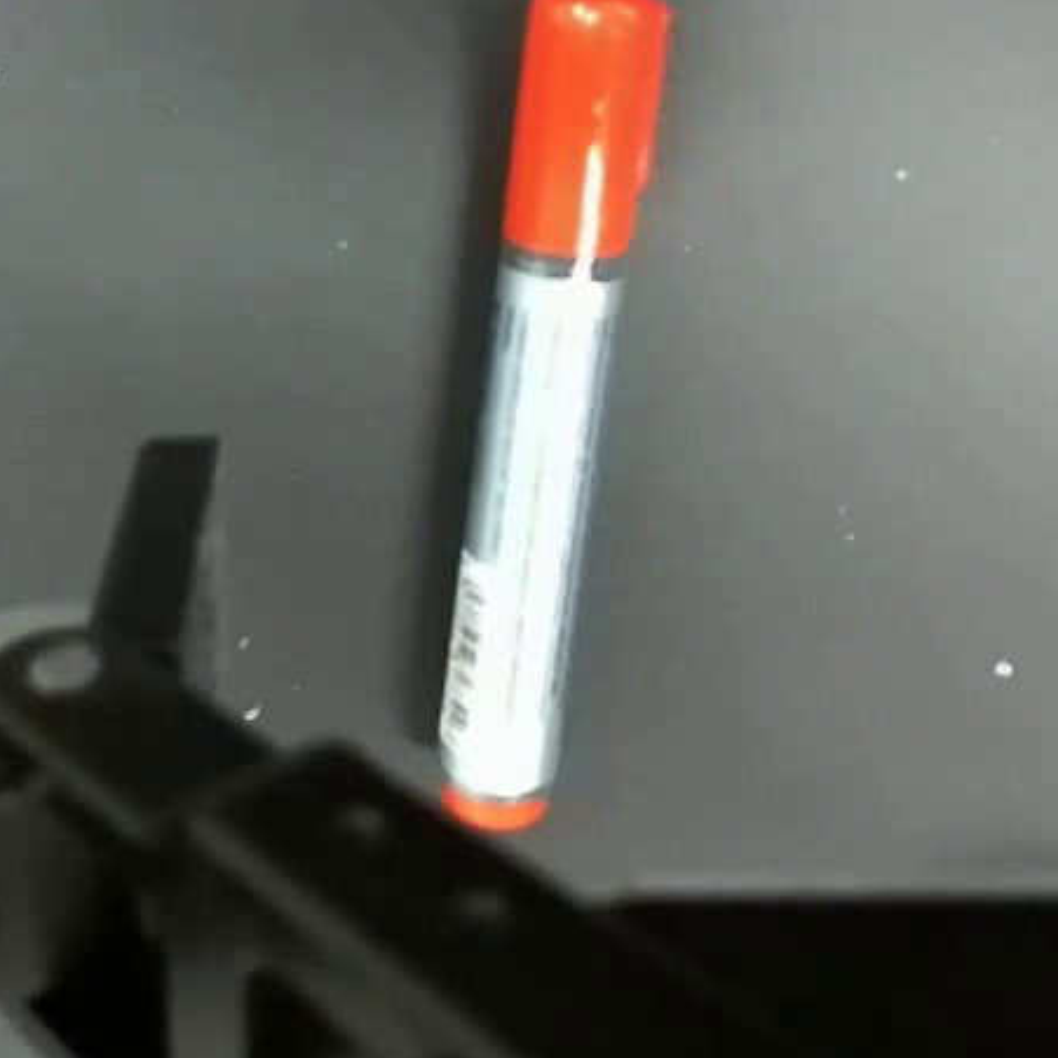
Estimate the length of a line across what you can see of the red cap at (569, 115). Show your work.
Actual size: about 1.9 cm
Edge pixels: (516, 108), (656, 127)
Size in the image = sqrt((656 - 516)^2 + (127 - 108)^2) = 141 px
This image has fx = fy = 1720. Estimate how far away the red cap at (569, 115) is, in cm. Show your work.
Distance = focal length * actual size / size in the image = 1720 * 1.9 / 141 = 23.2 cm
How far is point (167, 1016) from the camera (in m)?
0.099
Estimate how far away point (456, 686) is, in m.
0.267
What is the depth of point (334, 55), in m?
0.244
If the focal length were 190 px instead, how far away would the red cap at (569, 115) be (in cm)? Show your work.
Distance = focal length * actual size / size in the image = 190 * 1.9 / 141 = 2.6 cm
